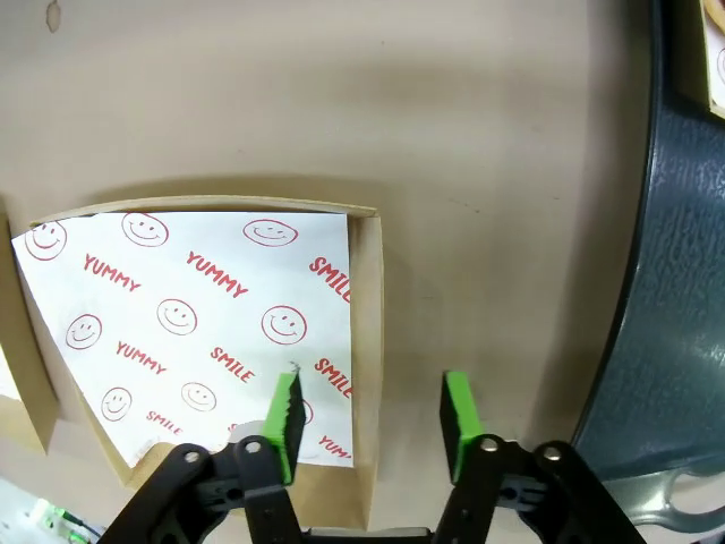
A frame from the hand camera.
Question: Can you see whether the surface at (134,354) or the surface at (540,70) is farther from the camera?
Answer: surface at (134,354)

Question: I'd like the distance from the camera to the surface at (358,366). In inches, please. Leave out the unit.
Answer: 6.4

Question: What's the range from the camera to the surface at (124,268)? In inches, please. Leave out the unit.
Answer: 5.3

